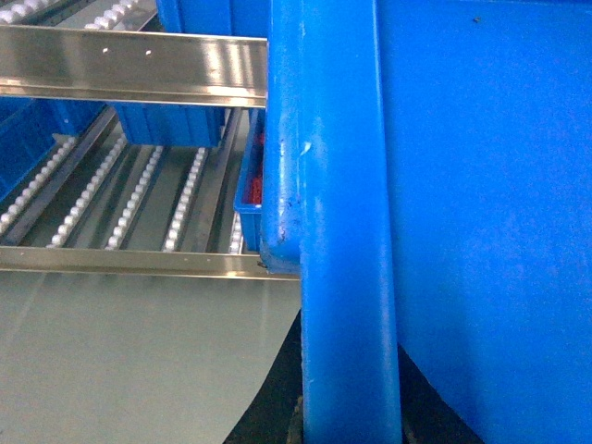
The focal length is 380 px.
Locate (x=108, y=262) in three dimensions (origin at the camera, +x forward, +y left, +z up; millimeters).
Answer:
(1004, 530, -88)

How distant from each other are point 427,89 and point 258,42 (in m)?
0.313

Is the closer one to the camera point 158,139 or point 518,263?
point 518,263

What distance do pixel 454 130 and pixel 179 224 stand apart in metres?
0.960

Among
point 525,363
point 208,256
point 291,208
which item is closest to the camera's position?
point 291,208

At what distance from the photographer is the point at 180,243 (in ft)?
3.460

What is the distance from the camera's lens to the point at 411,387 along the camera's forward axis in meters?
0.073

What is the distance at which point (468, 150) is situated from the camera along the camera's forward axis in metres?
0.235

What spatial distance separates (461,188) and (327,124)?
18.2 cm

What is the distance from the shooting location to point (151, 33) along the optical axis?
0.484 m

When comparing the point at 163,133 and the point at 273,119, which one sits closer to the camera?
the point at 273,119

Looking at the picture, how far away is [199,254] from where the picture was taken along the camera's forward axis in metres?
0.975

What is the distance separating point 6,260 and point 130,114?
0.574 m

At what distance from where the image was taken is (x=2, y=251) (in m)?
0.969

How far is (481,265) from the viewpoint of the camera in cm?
21.6

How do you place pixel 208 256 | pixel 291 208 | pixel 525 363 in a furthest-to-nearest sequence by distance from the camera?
pixel 208 256 > pixel 525 363 > pixel 291 208

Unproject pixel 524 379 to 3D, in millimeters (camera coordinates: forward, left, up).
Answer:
(200, -118, -81)

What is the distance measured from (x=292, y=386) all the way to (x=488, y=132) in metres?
0.228

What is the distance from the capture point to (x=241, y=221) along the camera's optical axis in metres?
0.942

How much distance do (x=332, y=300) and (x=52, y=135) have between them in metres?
1.543

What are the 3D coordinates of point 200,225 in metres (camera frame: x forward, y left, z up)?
(1.046, 0.293, 0.013)

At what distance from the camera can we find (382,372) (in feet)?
0.208

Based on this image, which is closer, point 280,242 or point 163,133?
point 280,242
